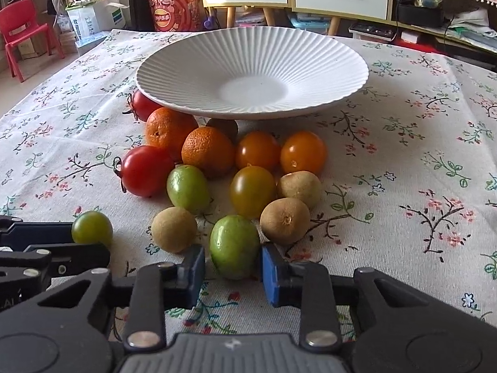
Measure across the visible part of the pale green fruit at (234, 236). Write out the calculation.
Physical span ≈ 3.4 cm
Edge pixels: (230, 279), (237, 214)
Apparent span = √((237 − 230)² + (279 − 214)²) = 65 px
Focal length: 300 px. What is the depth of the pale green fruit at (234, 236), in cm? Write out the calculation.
Distance from the camera = focal length × physical span / apparent span = 300 × 3.4 / 65 = 15.7 cm
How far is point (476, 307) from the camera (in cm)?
11.5
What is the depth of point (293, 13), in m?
1.131
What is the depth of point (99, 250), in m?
0.158
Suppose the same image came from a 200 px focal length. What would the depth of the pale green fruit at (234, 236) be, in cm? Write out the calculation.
Distance from the camera = focal length × physical span / apparent span = 200 × 3.4 / 65 = 10.5 cm
